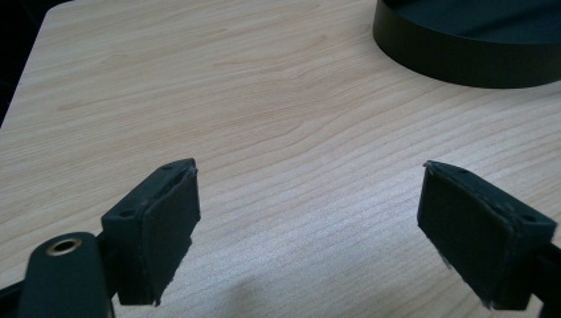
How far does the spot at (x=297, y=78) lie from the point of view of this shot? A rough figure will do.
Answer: 212 millimetres
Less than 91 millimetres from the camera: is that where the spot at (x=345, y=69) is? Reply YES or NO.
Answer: NO
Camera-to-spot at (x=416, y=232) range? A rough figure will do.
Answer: 128 millimetres
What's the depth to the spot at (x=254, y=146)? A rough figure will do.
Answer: 171 millimetres
